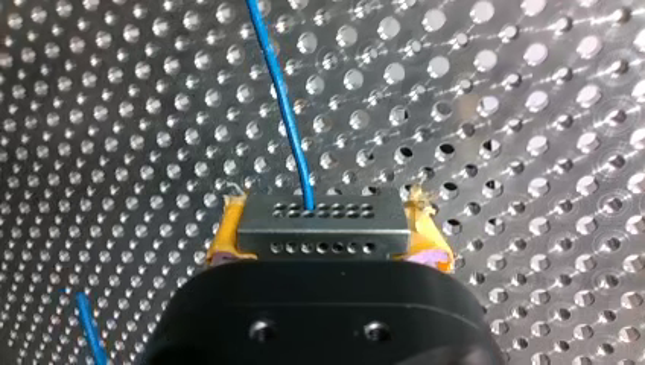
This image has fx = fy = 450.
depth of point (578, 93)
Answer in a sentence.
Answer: The distance between the lens and point (578, 93) is 7.5 inches.
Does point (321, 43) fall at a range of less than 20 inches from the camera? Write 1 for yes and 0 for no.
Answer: 1
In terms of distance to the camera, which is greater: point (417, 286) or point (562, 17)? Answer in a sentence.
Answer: Depth comparison of point (417, 286) and point (562, 17): the farther is point (562, 17).
